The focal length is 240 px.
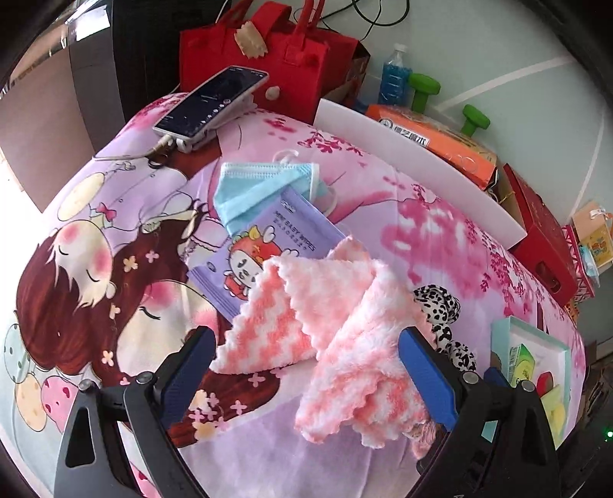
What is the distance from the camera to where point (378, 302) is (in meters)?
0.13

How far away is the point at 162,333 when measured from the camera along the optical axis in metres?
0.14

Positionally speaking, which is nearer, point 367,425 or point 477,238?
point 367,425

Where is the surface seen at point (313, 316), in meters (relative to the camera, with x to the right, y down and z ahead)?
(0.005, 0.033, 0.145)

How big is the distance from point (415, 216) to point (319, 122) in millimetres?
202

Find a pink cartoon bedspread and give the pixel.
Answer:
[95,276]

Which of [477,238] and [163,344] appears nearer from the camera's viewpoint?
[163,344]

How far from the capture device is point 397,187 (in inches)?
10.54

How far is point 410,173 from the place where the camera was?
31.0 centimetres

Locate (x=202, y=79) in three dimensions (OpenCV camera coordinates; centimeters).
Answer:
(-19.2, -34.2, 30.5)

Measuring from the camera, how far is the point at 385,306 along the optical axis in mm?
127

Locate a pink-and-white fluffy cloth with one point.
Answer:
(337,329)

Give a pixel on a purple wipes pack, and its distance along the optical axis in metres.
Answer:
[267, 249], 0.165 metres

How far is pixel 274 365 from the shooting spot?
14.5 centimetres

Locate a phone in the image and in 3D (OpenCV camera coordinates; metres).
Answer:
(208, 103), at (-0.120, -0.200, 0.226)

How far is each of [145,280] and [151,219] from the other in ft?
0.18

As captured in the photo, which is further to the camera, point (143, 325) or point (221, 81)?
point (221, 81)

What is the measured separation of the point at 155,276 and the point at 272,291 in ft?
0.32

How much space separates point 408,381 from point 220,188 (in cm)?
20.7

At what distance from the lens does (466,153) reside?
0.26 m

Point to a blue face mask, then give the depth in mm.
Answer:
(264,184), 183 mm

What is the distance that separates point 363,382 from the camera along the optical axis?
11.7 centimetres
